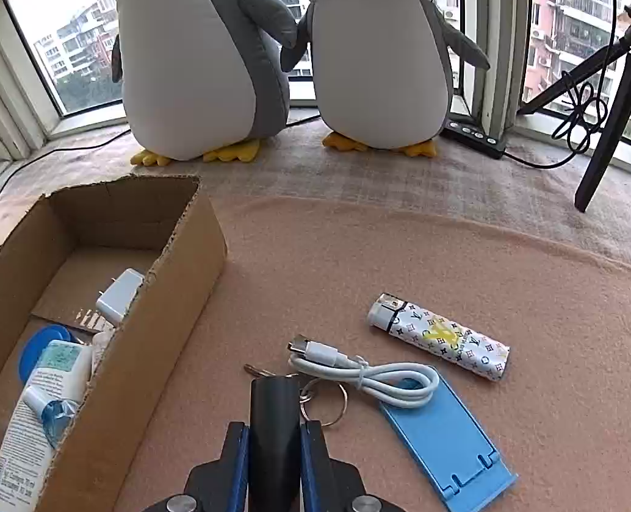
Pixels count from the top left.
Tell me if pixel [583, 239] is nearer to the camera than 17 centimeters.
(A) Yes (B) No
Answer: (B) No
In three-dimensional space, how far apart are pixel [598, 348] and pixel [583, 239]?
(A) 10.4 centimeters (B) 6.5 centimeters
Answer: (A) 10.4 centimeters
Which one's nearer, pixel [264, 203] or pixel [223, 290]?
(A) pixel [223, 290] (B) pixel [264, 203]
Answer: (A) pixel [223, 290]
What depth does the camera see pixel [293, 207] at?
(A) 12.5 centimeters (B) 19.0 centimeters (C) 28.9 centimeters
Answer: (C) 28.9 centimeters
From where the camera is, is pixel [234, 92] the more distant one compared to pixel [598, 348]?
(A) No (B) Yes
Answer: (B) Yes
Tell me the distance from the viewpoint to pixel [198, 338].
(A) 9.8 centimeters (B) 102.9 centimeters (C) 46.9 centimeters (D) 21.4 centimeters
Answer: (D) 21.4 centimeters
